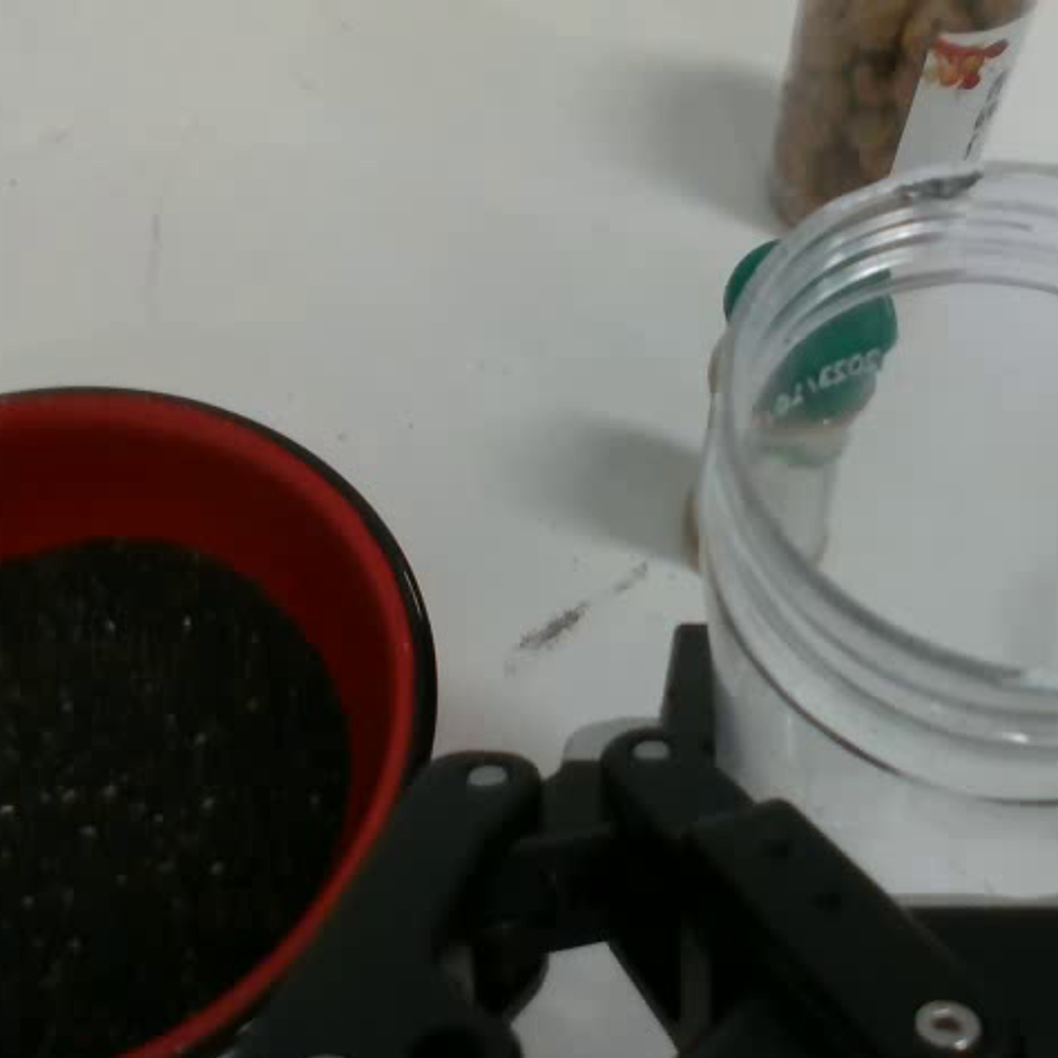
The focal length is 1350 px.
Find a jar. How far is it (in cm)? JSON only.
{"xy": [889, 77], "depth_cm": 36.7}
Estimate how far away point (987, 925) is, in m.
0.12
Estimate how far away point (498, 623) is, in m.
0.35
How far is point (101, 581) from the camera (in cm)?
32.2
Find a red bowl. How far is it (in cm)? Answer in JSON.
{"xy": [85, 463], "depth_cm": 31.2}
